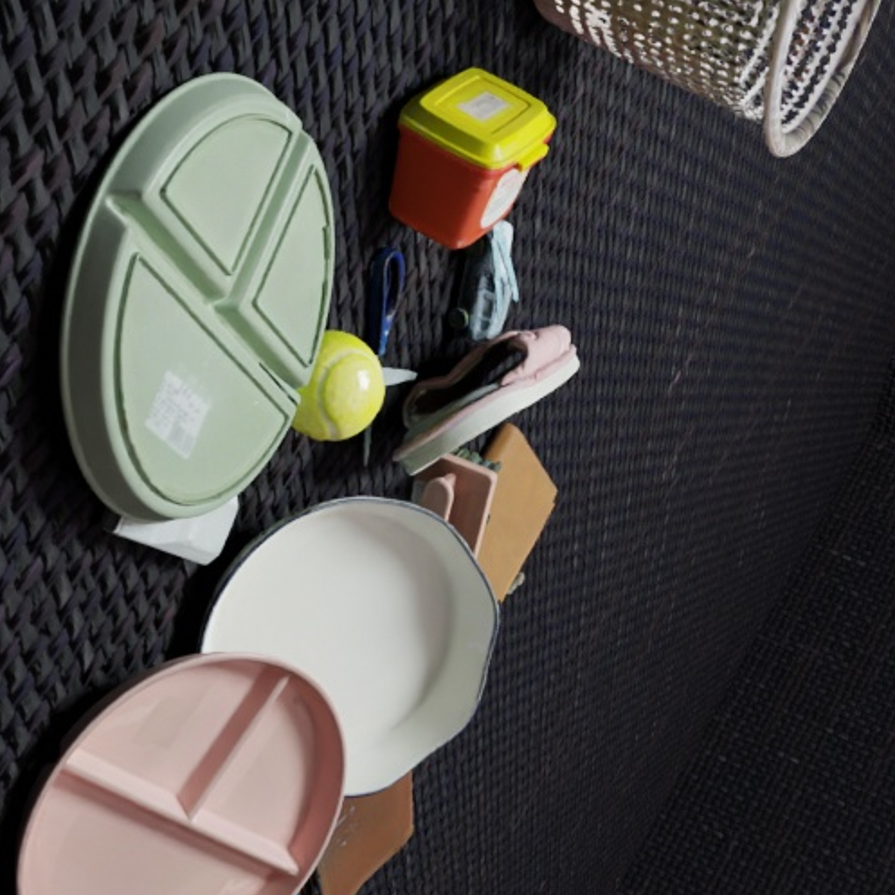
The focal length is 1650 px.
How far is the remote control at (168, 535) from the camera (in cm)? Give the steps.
Edge pixels: (113, 533), (238, 512)
Real size across the view ≈ 7.0 cm
Size in pixels = √((238 - 113)² + (533 - 512)²) = 127 px
Depth = focal length · real size / size in pixels = 1650 · 7.0 / 127 = 90.9 cm
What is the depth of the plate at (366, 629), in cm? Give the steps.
Edge pixels: (260, 535), (462, 732)
Real size across the view ≈ 18.0 cm
Size in pixels = √((462 - 260)² + (732 - 535)²) = 282 px
Depth = focal length · real size / size in pixels = 1650 · 18.0 / 282 = 105.3 cm
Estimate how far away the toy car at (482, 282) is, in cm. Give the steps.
Edge pixels: (507, 219), (468, 346)
Real size across the view ≈ 9.5 cm
Size in pixels = √((507 - 468)² + (346 - 219)²) = 133 px
Depth = focal length · real size / size in pixels = 1650 · 9.5 / 133 = 117.9 cm
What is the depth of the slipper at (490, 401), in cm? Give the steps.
Edge pixels: (394, 455), (576, 347)
Real size across the view ≈ 15.1 cm
Size in pixels = √((576 - 394)² + (455 - 347)²) = 212 px
Depth = focal length · real size / size in pixels = 1650 · 15.1 / 212 = 117.5 cm
